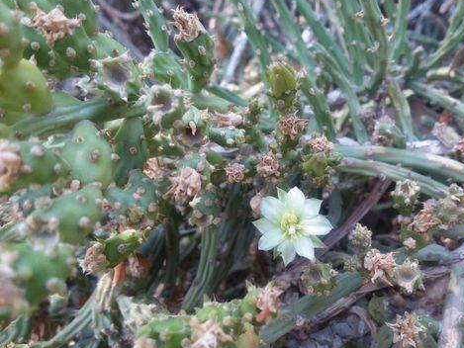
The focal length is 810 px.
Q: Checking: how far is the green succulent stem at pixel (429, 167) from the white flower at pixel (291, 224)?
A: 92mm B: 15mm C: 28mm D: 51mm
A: A
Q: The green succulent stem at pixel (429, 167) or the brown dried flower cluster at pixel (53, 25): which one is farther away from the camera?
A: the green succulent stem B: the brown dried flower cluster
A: A
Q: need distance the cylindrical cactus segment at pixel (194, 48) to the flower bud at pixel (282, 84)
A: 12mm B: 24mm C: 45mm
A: C
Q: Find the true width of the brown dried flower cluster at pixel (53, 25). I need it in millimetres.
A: 20mm
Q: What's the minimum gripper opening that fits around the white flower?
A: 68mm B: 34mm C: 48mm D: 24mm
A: B
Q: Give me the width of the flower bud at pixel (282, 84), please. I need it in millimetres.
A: 13mm
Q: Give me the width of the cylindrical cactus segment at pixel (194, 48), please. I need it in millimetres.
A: 16mm
